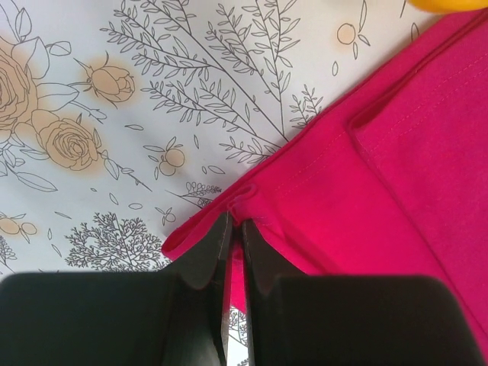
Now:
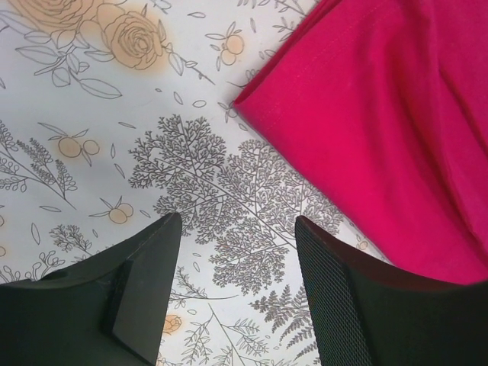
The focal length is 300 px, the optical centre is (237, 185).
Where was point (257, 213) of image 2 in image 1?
hidden
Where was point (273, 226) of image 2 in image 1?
hidden
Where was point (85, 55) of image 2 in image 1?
[20, 152]
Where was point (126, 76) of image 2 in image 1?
[62, 174]
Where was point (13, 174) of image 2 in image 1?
out of view
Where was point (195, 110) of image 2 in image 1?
[131, 211]
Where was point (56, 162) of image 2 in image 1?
out of view
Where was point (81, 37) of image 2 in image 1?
[17, 137]
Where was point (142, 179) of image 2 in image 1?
[78, 260]
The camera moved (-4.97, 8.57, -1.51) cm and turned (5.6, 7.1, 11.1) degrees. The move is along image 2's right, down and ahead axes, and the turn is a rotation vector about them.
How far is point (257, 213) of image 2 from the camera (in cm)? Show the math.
In image 1: hidden, so can't triangulate
Depth by eye ≈ 20.2 cm
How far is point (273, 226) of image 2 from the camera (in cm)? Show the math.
In image 1: hidden, so can't triangulate
Depth by eye ≈ 20.9 cm
